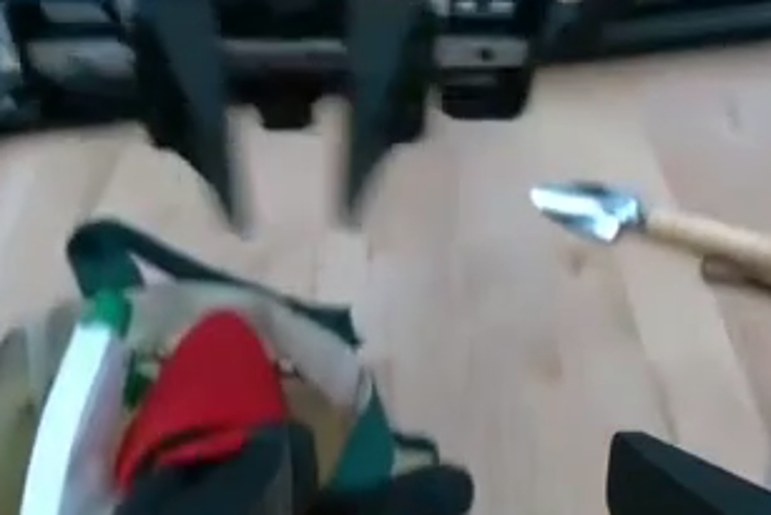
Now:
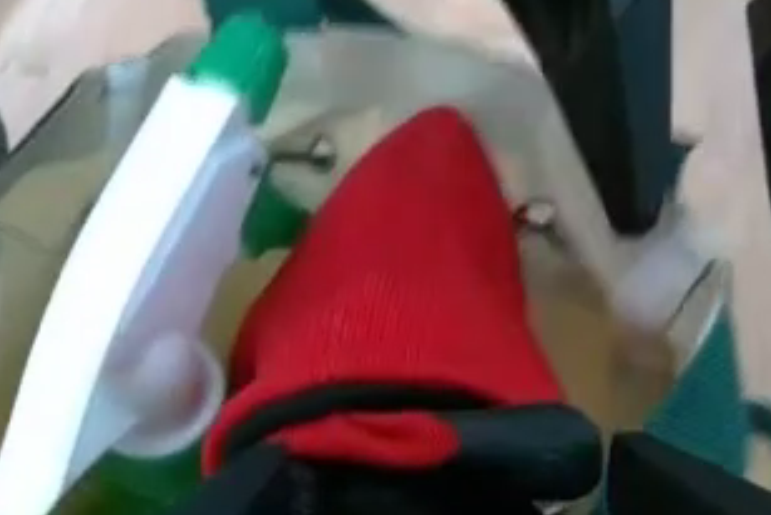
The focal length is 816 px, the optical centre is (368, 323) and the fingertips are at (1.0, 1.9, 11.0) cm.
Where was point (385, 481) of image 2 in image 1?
[216, 463]
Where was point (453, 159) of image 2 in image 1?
[232, 334]
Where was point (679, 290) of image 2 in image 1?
[354, 381]
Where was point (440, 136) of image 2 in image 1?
[224, 324]
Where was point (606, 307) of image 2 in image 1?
[330, 403]
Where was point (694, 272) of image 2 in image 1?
[357, 370]
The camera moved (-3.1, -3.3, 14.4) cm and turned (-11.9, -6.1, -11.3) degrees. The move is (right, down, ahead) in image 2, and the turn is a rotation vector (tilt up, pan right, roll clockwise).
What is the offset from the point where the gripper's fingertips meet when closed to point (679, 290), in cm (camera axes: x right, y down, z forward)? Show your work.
In image 1: (354, 381)
Lens distortion: small
Corrected for the turn = (354, 381) rotated by (11.9, 6.1, 11.3) degrees = (447, 216)
Shift in x = 447 - 679 = -232 px
Pixels from centre = 447 - 368 = 79 px
Depth = (focal length * move right - pixels from centre * move ahead) / shift = (816 * (-3.1) - 79 * 14.4) / (-232) = (-2529.6 - 1137.6) / (-232) = -3667.2 / (-232) = 15.8 cm
Right of the camera = (x - centre x) * depth / focal length = (679 - 368) * 15.8 / 816 = 6.0 cm
Down from the camera = (y - centre y) * depth / focal length = (290 - 323) * 15.8 / 816 = -0.6 cm
From the fingertips = (right, down, depth) - fingertips = (6.0, -0.6, 15.8) - (1.0, 1.9, 11.0) = (5.0, -2.5, 4.8) cm
If I closed now, would that point be between the fingertips? no
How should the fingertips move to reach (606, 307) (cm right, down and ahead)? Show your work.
In image 1: (330, 403)
Lens distortion: small
Corrected for the turn = (330, 403) rotated by (11.9, 6.1, 11.3) degrees = (419, 233)
Shift in x = 419 - 606 = -187 px
Pixels from centre = 419 - 368 = 51 px
Depth = (focal length * move right - pixels from centre * move ahead) / shift = (816 * (-3.1) - 51 * 14.4) / (-187) = (-2529.6 - 734.4) / (-187) = -3264 / (-187) = 17.5 cm
Right of the camera = (x - centre x) * depth / focal length = (606 - 368) * 17.5 / 816 = 5.1 cm
Down from the camera = (y - centre y) * depth / focal length = (307 - 323) * 17.5 / 816 = -0.3 cm
From the fingertips = (right, down, depth) - fingertips = (5.1, -0.3, 17.5) - (1.0, 1.9, 11.0) = (4.1, -2.2, 6.5) cm
If I closed now, would that point be between the fingertips? no
